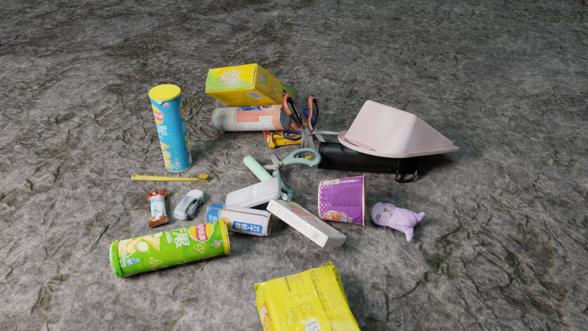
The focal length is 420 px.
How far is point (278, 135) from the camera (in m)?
1.149
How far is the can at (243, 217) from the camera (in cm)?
88.8
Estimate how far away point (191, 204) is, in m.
0.926
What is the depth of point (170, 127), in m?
0.979
